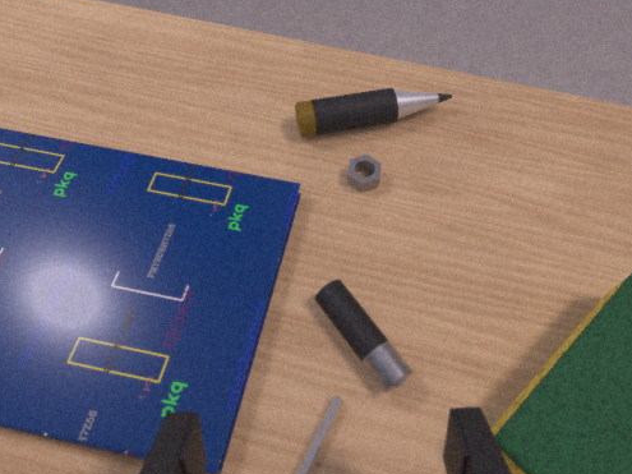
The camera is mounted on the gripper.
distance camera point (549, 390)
about 17.8 cm
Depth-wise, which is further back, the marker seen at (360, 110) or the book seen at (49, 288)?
the marker
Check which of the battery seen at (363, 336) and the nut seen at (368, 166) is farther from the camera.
the nut
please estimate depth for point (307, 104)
about 26.3 cm
